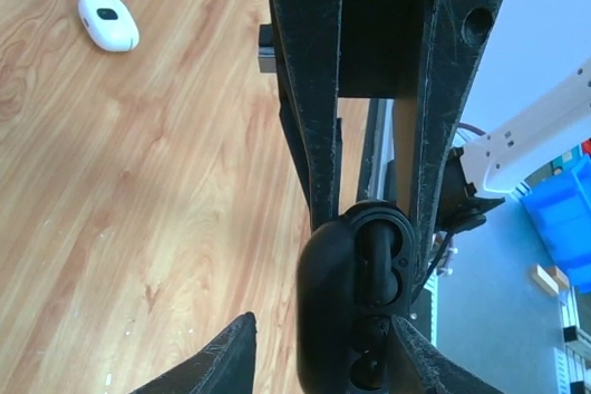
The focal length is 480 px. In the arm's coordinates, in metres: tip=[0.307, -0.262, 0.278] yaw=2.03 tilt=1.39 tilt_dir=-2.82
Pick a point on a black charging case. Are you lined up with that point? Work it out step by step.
Black charging case: pixel (346, 318)
Spot straight below the gripper: (320, 324)
Offset right in the picture ≈ -0.002 m
Offset up in the picture ≈ -0.004 m
Picture right, in the arm's axes = (cos(yaw), sin(yaw)) = (cos(2.03), sin(2.03)) = (-0.443, 0.896)
Picture up, in the arm's axes = (-sin(yaw), cos(yaw)) = (-0.896, -0.443)
Move = offset right · picture right + offset up · picture up = -0.002 · (-0.443, 0.896) + (-0.004) · (-0.896, -0.443) = (0.004, 0.000) m
Target = tip + move = (0.307, -0.262) + (0.004, 0.000) = (0.311, -0.262) m
Distance to move = √(0.004² + 0.000²) = 0.004 m
Lined up (within 0.02 m)? 0.004 < 0.02, so yes
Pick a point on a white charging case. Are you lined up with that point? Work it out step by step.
White charging case: pixel (108, 20)
Spot straight below the gripper: (320, 324)
Offset right in the picture ≈ -0.064 m
Offset up in the picture ≈ 0.344 m
Picture right, in the arm's axes = (cos(yaw), sin(yaw)) = (cos(2.03), sin(2.03)) = (-0.443, 0.896)
Picture up, in the arm's axes = (-sin(yaw), cos(yaw)) = (-0.896, -0.443)
Move = offset right · picture right + offset up · picture up = -0.064 · (-0.443, 0.896) + 0.344 · (-0.896, -0.443) = (-0.280, -0.210) m
Target = tip + move = (0.307, -0.262) + (-0.280, -0.210) = (0.027, -0.472) m
Distance to move = √((-0.280)² + (-0.210)²) = 0.350 m
Lined up (within 0.02 m)? 0.350 ≥ 0.02, so no
